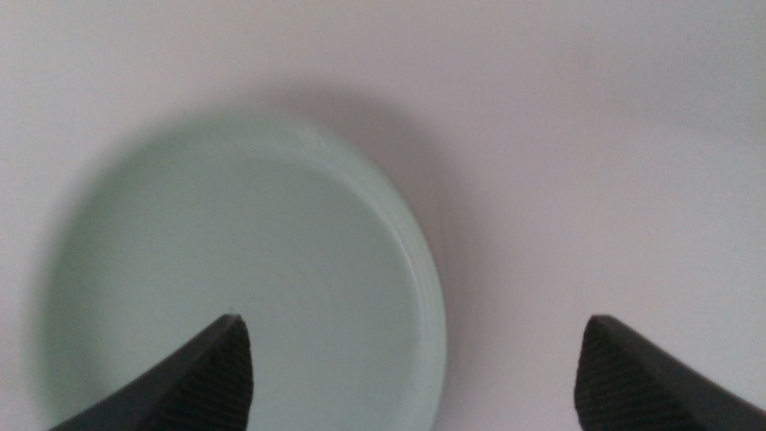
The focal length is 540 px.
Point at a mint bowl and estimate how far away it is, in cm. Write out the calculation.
Pixel: (241, 275)
Edges: (50, 272), (436, 272)
Apparent span = 436 - 50 = 386 px
Physical span ~ 18.3 cm
Distance = focal length * physical span / apparent span = 540 * 18.3 / 386 = 25.6 cm
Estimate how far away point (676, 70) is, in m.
0.237
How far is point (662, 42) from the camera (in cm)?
23.8
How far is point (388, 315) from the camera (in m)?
0.242
